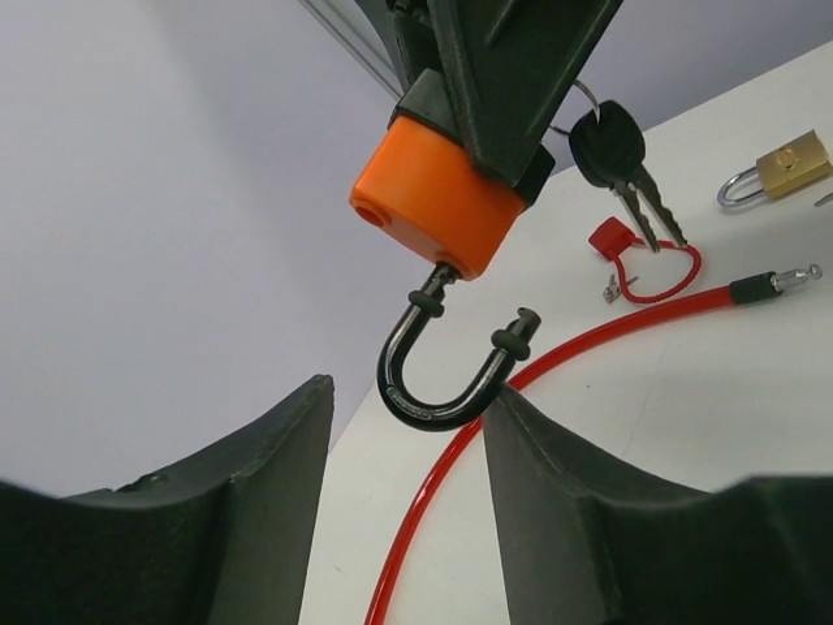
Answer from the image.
If you cut out the black-headed key located at [605, 143] and the orange padlock located at [421, 192] and pasted them in a row keeping their left-to-right order, which would be leftmost, the black-headed key located at [605, 143] or the orange padlock located at [421, 192]?
the orange padlock
Which way would a fan aimed from the brass padlock located at [799, 163] at the orange padlock located at [421, 192] push the air, left or right as seen by the camera?
left
In the camera's view, shifting the gripper which way, left or right, would narrow the sideways gap to the black-headed key located at [605, 143]?
right
